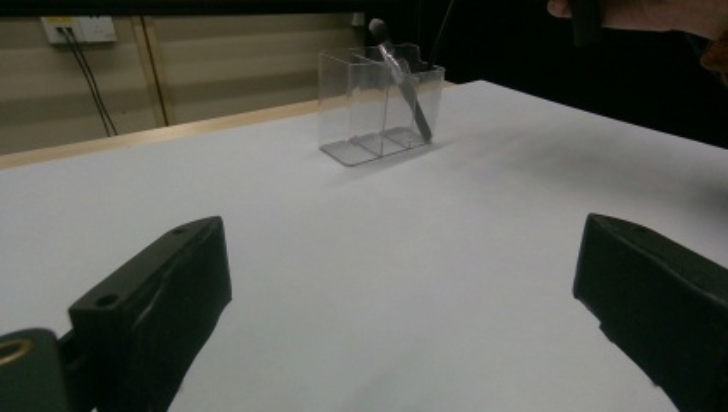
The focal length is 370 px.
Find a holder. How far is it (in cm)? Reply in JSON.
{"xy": [370, 115], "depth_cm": 35.9}
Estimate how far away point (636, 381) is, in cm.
19.3
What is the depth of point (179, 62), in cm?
133.3
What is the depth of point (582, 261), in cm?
8.8
